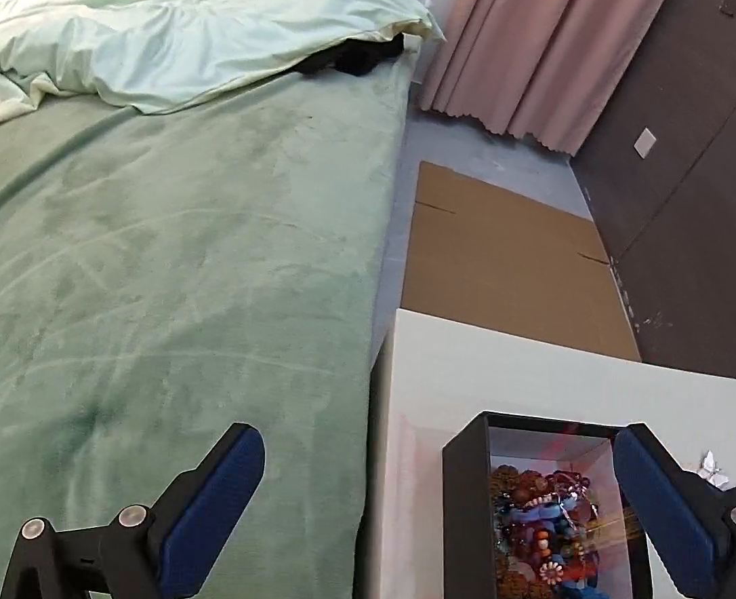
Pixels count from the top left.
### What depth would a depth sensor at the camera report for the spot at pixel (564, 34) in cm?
114.6

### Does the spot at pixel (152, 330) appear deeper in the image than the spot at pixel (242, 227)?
no

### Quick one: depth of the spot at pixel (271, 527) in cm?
19.8

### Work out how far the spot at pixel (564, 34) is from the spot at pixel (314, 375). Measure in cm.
150.4

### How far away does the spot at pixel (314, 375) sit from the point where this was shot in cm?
26.5

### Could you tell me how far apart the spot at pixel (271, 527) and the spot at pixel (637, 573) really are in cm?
20.5

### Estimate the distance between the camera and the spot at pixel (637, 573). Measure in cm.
15.9

